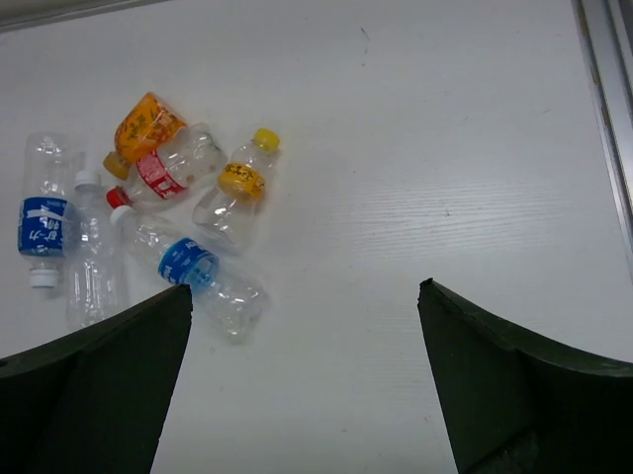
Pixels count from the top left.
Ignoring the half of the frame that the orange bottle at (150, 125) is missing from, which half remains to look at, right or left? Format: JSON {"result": "left"}
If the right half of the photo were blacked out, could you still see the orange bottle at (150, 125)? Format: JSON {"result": "yes"}
